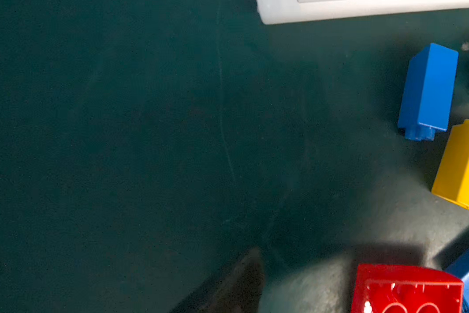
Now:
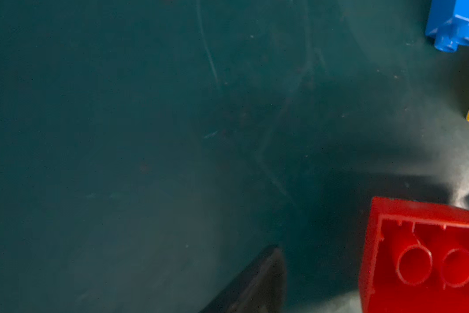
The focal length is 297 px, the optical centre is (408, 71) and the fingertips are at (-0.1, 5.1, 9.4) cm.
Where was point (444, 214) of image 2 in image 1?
[415, 275]
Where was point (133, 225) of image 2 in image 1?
[157, 305]
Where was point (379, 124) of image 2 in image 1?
[362, 201]
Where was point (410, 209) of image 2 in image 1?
[389, 273]
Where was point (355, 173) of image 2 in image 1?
[343, 245]
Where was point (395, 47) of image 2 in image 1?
[374, 138]
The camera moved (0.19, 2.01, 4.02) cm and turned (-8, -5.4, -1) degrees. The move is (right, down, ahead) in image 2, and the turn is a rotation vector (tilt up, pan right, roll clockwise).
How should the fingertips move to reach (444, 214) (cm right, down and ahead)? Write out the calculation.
In image 1: (415, 275)
Lens distortion: small
With the camera's turn undone = (415, 275) rotated by (8, 5.4, 1) degrees = (439, 220)
Shift in y = 220 − 214 = 6 px, too small to triangulate
Depth by eye ≈ 10.4 cm
Right of the camera ≈ 1.2 cm
Down from the camera ≈ 4.7 cm
Offset = (right, down, depth) − fingertips = (1.2, 4.7, 10.4) − (-0.1, 5.1, 9.4) = (1.3, -0.4, 1.0) cm
Would the fingertips close on that exact spot? maybe
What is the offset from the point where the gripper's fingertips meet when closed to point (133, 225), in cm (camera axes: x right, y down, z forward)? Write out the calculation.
In image 1: (157, 305)
Lens distortion: small
With the camera's turn undone = (157, 305) rotated by (8, 5.4, 1) degrees = (217, 228)
Shift in x = 217 − 133 = 84 px
Pixels from centre = 217 − 408 = -191 px
Depth = (focal length × move right − pixels from centre × move ahead) / shift = (297 × 0.19 − (-191) × 4.02) / 84 = (56.43 − (-767.82)) / 84 = 824.25 / 84 = 9.8 cm
Right of the camera ≈ -9.2 cm
Down from the camera ≈ 4.7 cm
Offset = (right, down, depth) − fingertips = (-9.2, 4.7, 9.8) − (-0.1, 5.1, 9.4) = (-9.1, -0.4, 0.4) cm
Would the fingertips close on that exact spot? no
